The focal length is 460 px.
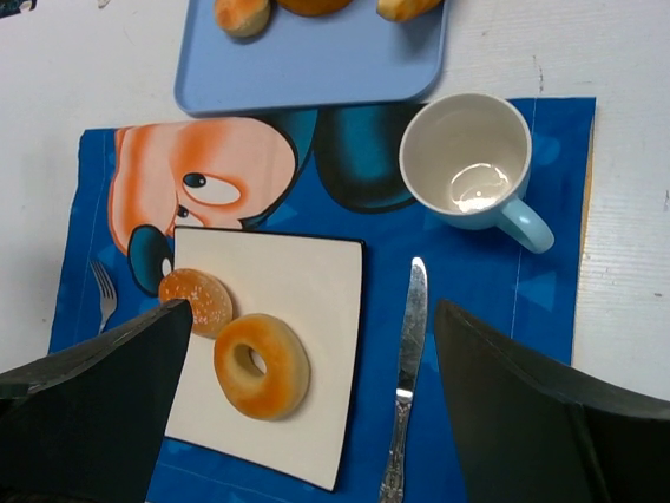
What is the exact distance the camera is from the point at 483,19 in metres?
0.410

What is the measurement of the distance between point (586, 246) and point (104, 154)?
544 mm

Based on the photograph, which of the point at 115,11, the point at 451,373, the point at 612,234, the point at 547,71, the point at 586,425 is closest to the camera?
the point at 586,425

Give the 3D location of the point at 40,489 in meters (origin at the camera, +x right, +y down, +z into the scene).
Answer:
(-0.048, 0.039, 0.073)

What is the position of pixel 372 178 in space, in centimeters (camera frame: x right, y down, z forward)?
(3.4, -6.6, 42.5)

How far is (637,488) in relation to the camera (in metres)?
0.056

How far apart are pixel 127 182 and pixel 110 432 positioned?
1.680 feet

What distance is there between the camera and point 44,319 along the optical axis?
22.88 inches

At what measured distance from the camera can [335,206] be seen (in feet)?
1.435

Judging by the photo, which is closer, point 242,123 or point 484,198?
point 484,198

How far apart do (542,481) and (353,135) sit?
0.393m

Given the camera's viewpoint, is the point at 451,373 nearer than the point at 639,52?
Yes

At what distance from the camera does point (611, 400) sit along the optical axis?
71 mm

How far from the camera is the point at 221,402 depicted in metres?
0.443

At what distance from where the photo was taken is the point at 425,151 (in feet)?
1.096

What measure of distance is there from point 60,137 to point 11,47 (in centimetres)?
21.9

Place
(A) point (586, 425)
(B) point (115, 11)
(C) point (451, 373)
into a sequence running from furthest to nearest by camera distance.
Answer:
(B) point (115, 11) → (C) point (451, 373) → (A) point (586, 425)

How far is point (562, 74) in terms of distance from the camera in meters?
0.376

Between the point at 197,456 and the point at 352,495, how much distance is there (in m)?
0.165

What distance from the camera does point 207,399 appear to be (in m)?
0.450

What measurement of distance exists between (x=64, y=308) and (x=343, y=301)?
380 millimetres

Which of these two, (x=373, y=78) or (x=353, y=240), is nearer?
(x=353, y=240)

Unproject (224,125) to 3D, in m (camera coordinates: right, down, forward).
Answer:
(-0.120, -0.137, 0.503)
